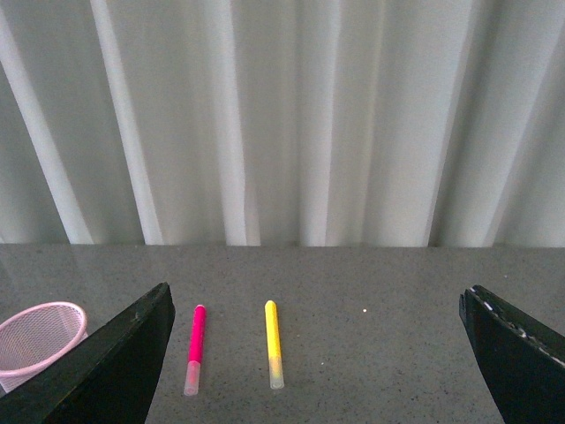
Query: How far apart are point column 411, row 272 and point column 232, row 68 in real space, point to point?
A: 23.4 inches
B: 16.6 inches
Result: B: 16.6 inches
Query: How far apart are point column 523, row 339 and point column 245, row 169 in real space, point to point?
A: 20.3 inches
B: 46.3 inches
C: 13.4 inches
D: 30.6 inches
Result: A: 20.3 inches
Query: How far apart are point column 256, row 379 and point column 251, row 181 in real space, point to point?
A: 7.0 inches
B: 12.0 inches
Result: B: 12.0 inches
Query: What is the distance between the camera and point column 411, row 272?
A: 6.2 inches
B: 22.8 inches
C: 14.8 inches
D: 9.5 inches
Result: B: 22.8 inches
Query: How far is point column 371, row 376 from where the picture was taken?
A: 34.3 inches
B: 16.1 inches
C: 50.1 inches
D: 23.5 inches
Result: B: 16.1 inches
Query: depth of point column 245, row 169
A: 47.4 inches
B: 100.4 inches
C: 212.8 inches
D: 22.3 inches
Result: D: 22.3 inches
